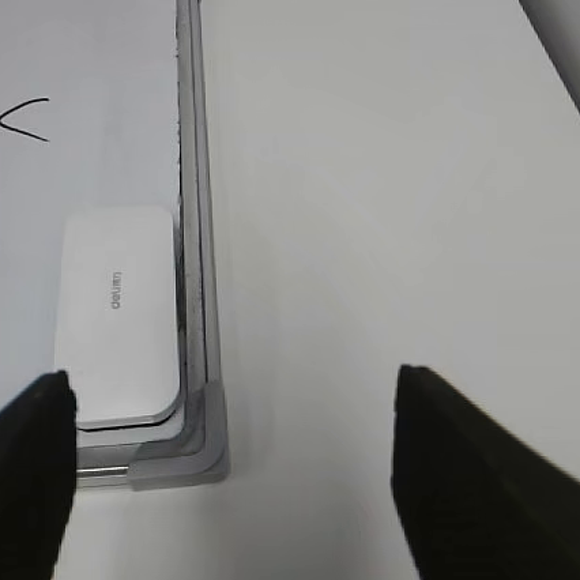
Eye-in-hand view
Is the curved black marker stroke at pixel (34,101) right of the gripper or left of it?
That's left.

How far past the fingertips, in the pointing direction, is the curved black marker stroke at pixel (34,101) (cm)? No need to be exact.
39 cm more.

